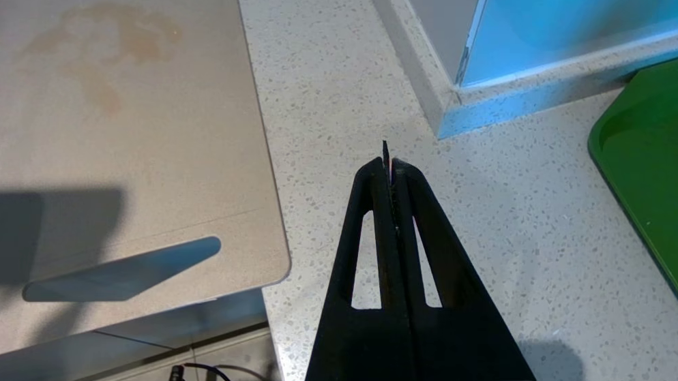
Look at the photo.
**Question:** Which way should the slanted slot handle slide to reach the nearer side edge of the photo, right or left?
**Answer:** left

**Question:** Measured horizontally, which side edge of the photo is a shorter distance from the slanted slot handle: left or right?
**Answer:** left

